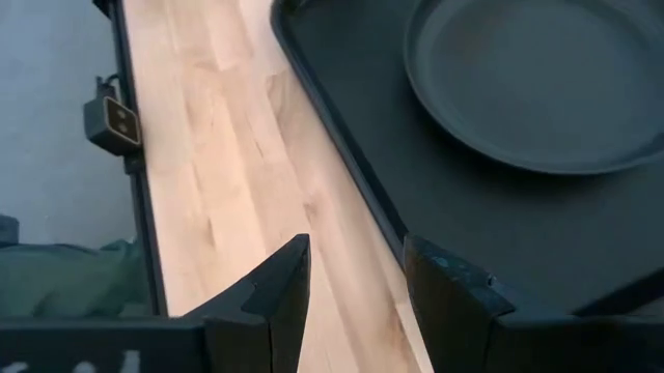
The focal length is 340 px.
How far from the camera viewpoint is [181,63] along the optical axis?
406mm

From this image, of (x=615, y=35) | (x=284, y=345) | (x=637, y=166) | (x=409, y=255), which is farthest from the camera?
(x=615, y=35)

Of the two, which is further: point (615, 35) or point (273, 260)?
point (615, 35)

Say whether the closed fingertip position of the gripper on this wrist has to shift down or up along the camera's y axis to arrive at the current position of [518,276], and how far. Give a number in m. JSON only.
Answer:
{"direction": "down", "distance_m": 0.050}

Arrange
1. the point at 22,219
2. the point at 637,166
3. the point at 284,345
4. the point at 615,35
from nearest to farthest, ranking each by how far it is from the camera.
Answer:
1. the point at 284,345
2. the point at 637,166
3. the point at 615,35
4. the point at 22,219

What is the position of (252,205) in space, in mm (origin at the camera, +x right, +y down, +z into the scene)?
(-75, 16, 327)

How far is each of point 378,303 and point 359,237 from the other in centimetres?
5.7

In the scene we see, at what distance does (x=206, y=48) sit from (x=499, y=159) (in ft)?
1.15

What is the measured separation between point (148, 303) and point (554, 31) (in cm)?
47.4

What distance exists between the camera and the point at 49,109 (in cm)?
163.3

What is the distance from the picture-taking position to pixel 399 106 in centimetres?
33.4

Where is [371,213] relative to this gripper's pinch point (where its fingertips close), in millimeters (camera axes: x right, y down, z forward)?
(28, 4, 194)

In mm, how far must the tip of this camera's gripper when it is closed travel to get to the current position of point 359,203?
202

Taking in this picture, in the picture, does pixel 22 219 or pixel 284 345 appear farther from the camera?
pixel 22 219

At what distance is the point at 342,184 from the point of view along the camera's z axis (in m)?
0.32

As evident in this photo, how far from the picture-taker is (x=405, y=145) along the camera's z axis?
1.045 feet

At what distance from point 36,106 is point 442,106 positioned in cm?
208.7

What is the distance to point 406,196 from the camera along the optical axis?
0.30 metres

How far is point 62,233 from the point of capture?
1.37 metres

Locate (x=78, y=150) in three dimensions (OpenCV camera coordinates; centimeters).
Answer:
(-113.7, -17.5, 150.8)

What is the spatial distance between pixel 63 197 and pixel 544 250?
1759 mm

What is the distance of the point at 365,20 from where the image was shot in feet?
1.24

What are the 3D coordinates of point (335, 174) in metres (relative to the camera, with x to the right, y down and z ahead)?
(0.006, -0.014, 0.324)

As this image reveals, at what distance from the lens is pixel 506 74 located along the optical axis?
0.32 metres

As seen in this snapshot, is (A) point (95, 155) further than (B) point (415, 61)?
Yes

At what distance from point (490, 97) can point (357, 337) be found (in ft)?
0.81

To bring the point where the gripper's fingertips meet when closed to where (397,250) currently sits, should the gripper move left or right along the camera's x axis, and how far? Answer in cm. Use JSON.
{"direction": "right", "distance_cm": 4.7}
